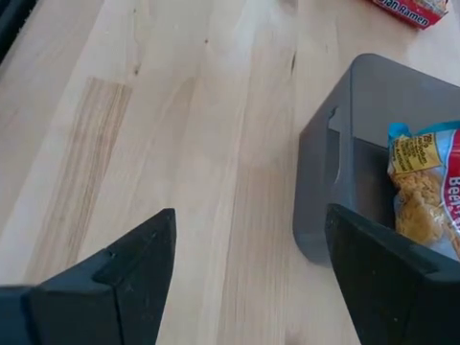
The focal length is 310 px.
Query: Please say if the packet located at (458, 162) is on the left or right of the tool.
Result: Right
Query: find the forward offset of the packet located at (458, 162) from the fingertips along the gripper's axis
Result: 110 millimeters
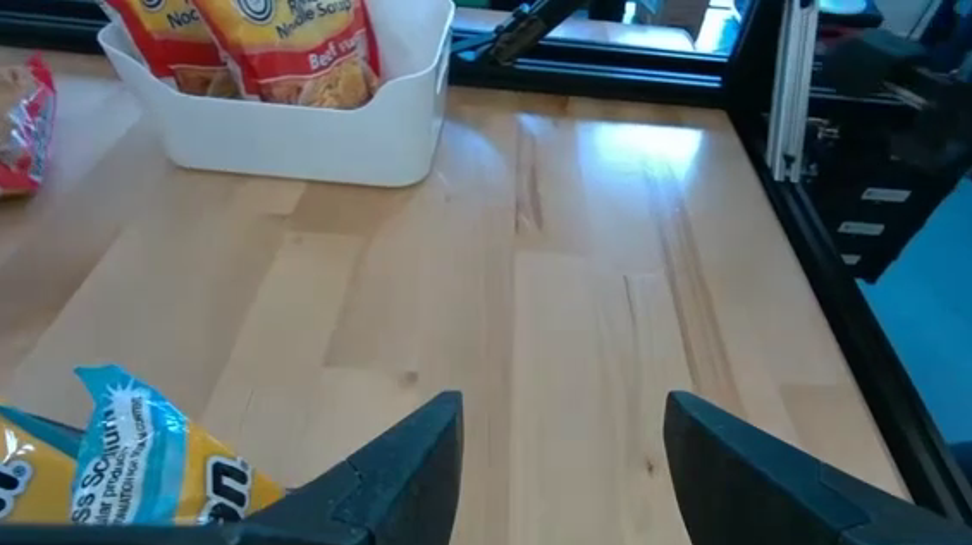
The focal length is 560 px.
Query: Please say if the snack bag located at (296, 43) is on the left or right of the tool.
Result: Left
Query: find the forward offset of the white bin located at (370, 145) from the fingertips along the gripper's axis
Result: 268 millimeters
